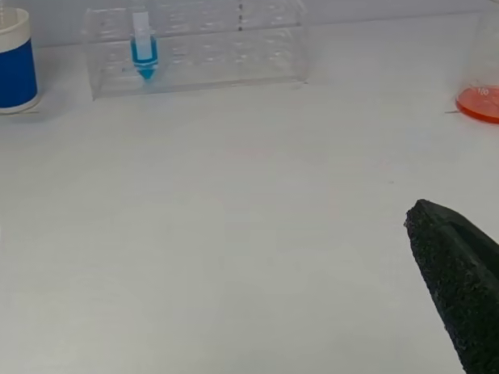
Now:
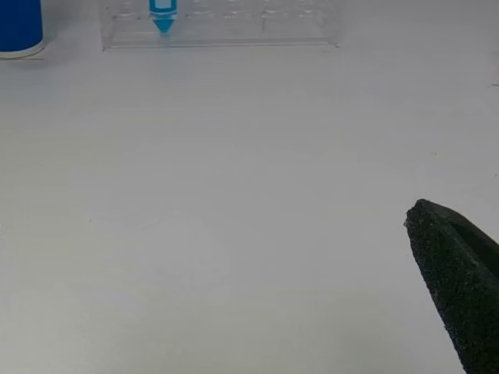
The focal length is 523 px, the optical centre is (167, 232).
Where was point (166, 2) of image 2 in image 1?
[148, 54]
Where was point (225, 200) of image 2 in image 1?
[208, 239]
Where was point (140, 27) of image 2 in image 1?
[125, 76]
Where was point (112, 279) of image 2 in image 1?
[113, 318]
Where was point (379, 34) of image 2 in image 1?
[345, 67]
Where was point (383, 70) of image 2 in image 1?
[347, 104]
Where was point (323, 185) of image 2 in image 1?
[294, 220]
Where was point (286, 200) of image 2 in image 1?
[261, 236]
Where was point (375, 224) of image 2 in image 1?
[339, 253]
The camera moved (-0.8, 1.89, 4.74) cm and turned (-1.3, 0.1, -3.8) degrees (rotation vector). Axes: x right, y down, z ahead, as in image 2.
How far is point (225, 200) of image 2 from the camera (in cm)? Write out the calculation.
Match in image 1: (208, 239)
Lens distortion: small
Without the rotation = (208, 239) rotated by (1.3, -0.1, 3.8) degrees = (207, 230)
Disparity in y = 230 − 200 = 30 px
Pixels from centre = 230 − 232 = -2 px
Depth = (focal length × move down − pixels from centre × move ahead) / disparity = (523 × 1.89 − (-2) × 4.74) / 30 = (988.47 − (-9.48)) / 30 = 997.95 / 30 = 33.3 cm
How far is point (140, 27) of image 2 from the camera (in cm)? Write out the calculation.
Match in image 1: (125, 76)
Lens distortion: small
Without the rotation = (125, 76) rotated by (1.3, -0.1, 3.8) degrees = (135, 60)
Disparity in y = 60 − 27 = 33 px
Pixels from centre = 60 − 232 = -172 px
Depth = (focal length × move down − pixels from centre × move ahead) / disparity = (523 × 1.89 − (-172) × 4.74) / 33 = (988.47 − (-815.28)) / 33 = 1803.75 / 33 = 54.7 cm
